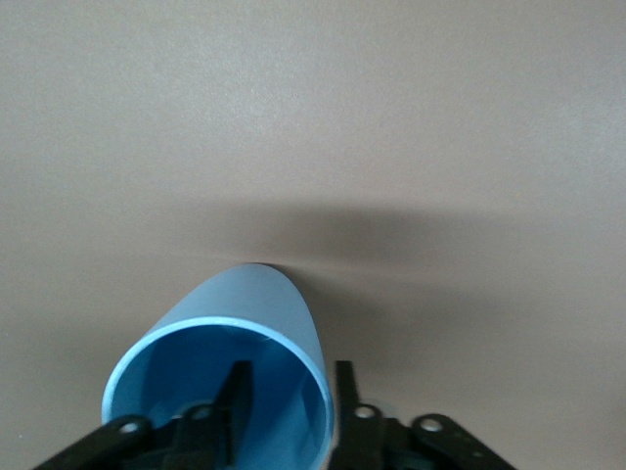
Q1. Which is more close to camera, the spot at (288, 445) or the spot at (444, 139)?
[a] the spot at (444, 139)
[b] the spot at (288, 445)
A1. b

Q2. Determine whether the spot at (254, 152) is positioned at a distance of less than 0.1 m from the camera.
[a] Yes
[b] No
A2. b

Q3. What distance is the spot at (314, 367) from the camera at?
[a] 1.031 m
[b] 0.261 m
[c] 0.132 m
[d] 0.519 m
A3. c

